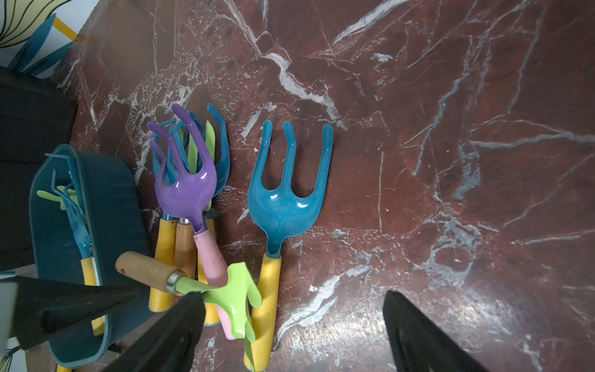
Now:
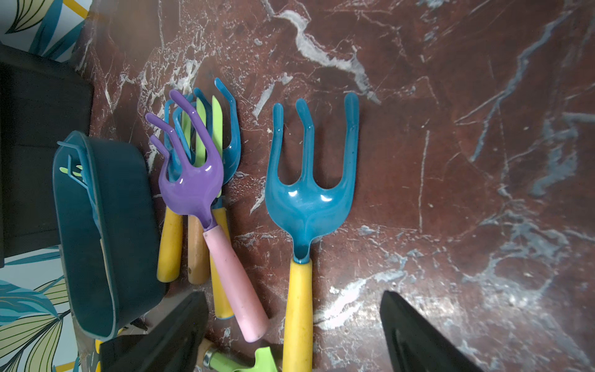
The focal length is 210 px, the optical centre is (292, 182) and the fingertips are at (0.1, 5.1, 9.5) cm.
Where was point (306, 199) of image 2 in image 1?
[283, 204]
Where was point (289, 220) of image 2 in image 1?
[266, 221]
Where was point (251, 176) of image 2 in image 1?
[239, 189]
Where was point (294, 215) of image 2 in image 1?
[271, 216]
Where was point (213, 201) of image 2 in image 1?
[204, 210]
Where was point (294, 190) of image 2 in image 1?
[273, 195]
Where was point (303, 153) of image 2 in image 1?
[285, 164]
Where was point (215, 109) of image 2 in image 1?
[208, 127]
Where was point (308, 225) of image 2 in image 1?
[283, 225]
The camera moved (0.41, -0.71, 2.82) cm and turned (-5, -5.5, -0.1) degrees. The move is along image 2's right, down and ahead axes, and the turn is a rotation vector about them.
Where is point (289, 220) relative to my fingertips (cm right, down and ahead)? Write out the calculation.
Same point in image 1: (266, 221)
Lens distortion: small, but non-square pixels can throw off triangulation
Estimated depth: about 16.7 cm
Right of the camera: about -0.2 cm
Down from the camera: about 2.8 cm
From the fingertips = (right, down, depth) - fingertips = (-0.2, 2.8, 16.7) - (0.1, 5.1, 9.5) = (-0.3, -2.3, 7.2) cm
Between the fingers? no
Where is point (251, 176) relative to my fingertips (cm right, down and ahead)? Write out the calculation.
Same point in image 1: (239, 189)
Lens distortion: small
Corrected for the turn = (239, 189) rotated by (5, 5.5, 0.1) degrees = (260, 171)
Shift in x = 260 - 251 = 9 px, too small to triangulate
Estimated depth: about 20.7 cm
Right of the camera = (x - centre x) * depth / focal length = (251 - 292) * 20.7 / 210 = -4.0 cm
Down from the camera = (y - centre y) * depth / focal length = (176 - 182) * 20.7 / 210 = -0.6 cm
From the fingertips = (right, down, depth) - fingertips = (-4.0, -0.6, 20.7) - (0.1, 5.1, 9.5) = (-4.1, -5.7, 11.2) cm
Between the fingers? no
